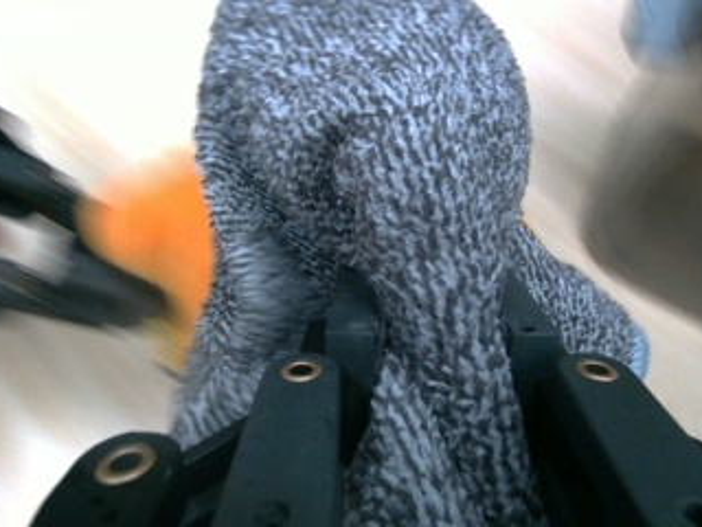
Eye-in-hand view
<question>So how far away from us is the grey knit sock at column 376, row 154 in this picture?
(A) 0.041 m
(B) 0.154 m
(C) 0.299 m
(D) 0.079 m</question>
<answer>D</answer>
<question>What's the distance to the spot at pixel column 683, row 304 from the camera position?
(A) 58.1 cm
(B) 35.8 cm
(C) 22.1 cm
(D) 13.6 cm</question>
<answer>C</answer>
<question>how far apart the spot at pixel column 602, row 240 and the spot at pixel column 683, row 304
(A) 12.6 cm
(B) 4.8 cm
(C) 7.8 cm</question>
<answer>B</answer>
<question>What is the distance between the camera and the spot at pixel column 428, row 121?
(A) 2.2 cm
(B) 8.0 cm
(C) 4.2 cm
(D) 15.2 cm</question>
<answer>B</answer>
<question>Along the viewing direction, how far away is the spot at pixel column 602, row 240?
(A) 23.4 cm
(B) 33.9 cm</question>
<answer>A</answer>
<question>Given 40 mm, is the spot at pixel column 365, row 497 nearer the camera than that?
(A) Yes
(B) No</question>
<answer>B</answer>
